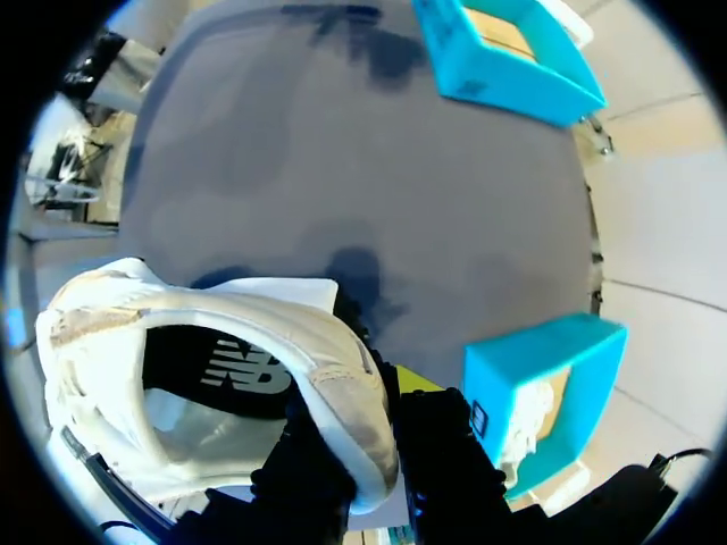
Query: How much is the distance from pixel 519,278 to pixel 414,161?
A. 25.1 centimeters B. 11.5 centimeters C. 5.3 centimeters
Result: A. 25.1 centimeters
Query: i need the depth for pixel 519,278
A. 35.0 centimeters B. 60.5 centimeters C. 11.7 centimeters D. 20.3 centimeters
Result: A. 35.0 centimeters
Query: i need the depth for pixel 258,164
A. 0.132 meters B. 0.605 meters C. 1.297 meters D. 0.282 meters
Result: D. 0.282 meters
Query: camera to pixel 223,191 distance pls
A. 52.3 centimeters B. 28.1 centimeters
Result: B. 28.1 centimeters
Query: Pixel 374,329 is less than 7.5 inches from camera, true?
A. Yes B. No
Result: B. No
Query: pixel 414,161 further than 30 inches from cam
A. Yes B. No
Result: B. No
